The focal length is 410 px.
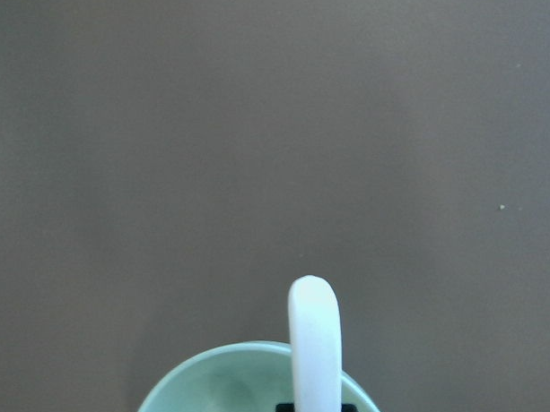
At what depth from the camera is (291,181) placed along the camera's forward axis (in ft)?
0.799

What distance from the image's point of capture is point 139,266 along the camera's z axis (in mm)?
260

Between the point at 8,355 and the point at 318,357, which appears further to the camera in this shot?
the point at 8,355

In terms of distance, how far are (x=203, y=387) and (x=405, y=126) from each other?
182mm

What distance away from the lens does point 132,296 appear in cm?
26.0

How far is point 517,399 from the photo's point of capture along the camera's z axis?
21.4cm

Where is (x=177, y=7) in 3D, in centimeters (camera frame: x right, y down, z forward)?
(-6.2, -12.7, 26.4)

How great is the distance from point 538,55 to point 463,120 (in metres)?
0.052

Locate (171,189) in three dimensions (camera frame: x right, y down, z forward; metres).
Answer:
(-0.064, -0.010, 0.258)

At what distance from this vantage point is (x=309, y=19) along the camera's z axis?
0.807 ft

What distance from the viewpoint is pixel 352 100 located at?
23.9 centimetres

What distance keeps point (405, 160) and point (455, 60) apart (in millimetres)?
62

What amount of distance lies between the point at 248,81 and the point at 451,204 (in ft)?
0.451

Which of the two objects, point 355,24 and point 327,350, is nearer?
point 327,350

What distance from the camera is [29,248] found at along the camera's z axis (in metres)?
0.276

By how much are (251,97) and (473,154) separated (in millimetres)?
131

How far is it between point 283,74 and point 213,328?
15.7cm

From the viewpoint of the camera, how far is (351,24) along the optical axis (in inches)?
9.49

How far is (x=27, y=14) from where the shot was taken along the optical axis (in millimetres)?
286

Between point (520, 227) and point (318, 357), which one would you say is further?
point (520, 227)

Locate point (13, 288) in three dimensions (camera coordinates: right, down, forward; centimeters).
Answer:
(-17.4, 5.5, 27.7)

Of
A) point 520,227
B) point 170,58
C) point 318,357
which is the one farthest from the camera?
point 170,58

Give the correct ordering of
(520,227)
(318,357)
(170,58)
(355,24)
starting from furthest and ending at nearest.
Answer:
(170,58) > (355,24) > (520,227) > (318,357)
